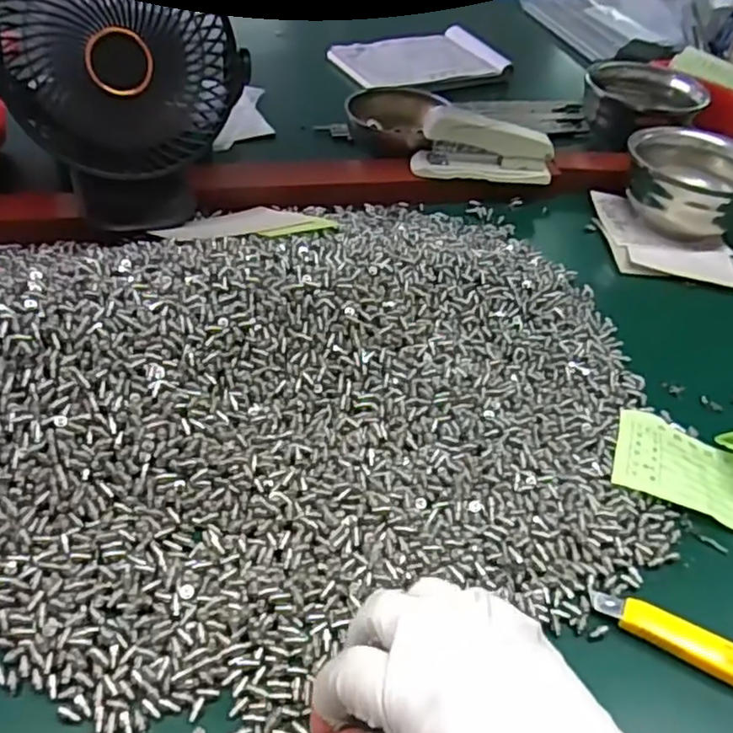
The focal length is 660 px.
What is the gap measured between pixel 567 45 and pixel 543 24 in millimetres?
54

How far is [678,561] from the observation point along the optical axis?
351 millimetres

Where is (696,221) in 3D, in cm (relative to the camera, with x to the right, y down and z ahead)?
(28.4, -12.5, 57.1)

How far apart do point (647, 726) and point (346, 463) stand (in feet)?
0.621

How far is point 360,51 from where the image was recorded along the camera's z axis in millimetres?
847

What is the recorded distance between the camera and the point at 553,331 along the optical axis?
470mm

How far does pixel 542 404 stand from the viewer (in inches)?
16.67

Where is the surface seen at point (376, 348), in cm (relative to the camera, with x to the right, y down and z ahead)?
(0.6, -1.2, 42.4)

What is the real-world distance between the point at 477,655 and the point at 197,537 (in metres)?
0.159

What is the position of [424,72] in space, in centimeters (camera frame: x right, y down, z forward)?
(7.1, -36.1, 81.4)

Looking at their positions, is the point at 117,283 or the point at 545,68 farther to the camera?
the point at 545,68

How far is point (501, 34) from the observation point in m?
1.090

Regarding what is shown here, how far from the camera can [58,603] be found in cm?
30.2

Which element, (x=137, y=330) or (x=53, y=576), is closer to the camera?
(x=53, y=576)

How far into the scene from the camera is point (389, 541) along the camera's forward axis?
1.099 ft

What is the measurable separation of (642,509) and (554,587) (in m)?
0.080

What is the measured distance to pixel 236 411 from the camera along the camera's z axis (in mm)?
379

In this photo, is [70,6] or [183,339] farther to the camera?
[70,6]

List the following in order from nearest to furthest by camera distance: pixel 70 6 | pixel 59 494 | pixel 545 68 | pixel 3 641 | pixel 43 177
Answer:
1. pixel 3 641
2. pixel 59 494
3. pixel 70 6
4. pixel 43 177
5. pixel 545 68

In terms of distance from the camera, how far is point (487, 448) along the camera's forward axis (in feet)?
1.281

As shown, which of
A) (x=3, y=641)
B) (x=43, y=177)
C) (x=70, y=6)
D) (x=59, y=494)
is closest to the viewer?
(x=3, y=641)

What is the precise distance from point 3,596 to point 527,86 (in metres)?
1.075

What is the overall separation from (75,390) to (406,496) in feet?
0.610
